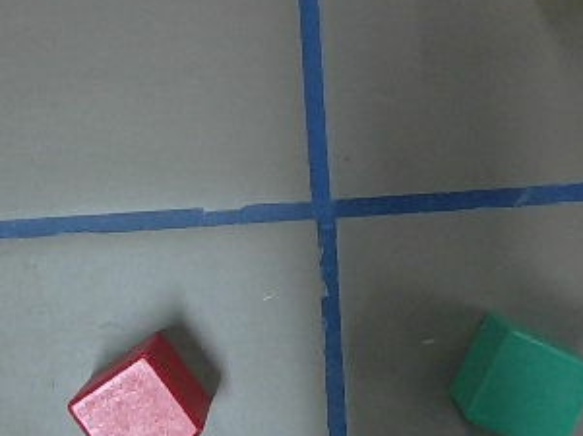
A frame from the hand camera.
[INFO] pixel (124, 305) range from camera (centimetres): 47.4
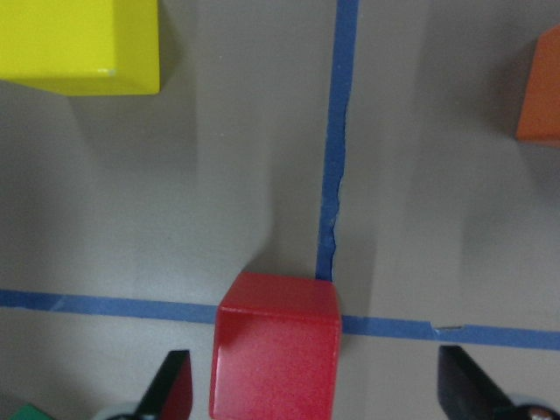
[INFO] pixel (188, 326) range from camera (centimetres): 21.2
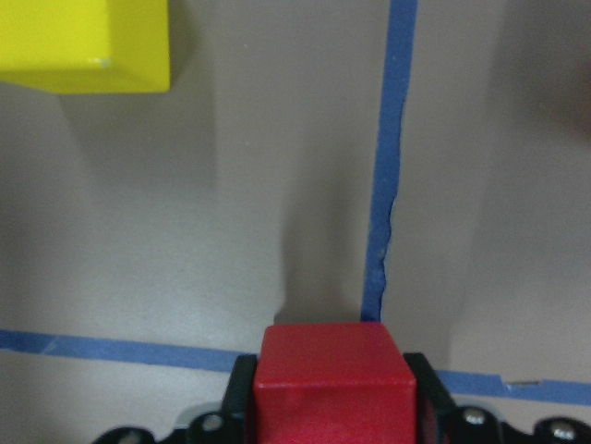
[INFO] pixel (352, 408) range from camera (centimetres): 12.9
